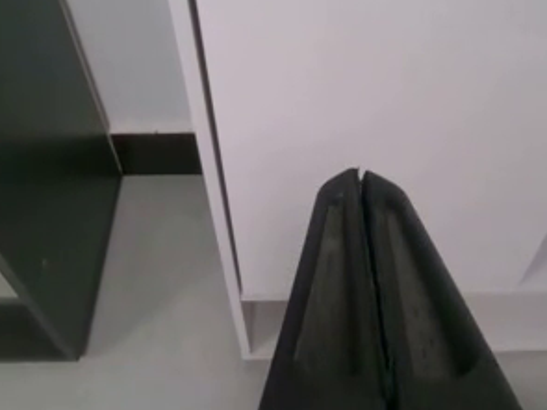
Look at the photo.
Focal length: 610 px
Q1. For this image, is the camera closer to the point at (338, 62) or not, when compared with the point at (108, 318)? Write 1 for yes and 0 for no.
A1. 1

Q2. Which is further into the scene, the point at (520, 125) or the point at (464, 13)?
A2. The point at (520, 125)

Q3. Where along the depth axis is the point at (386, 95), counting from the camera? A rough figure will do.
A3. Approx. 349 millimetres

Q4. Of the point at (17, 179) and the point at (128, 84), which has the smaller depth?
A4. The point at (17, 179)

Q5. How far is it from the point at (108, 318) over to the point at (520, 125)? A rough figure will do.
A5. Approx. 477 millimetres

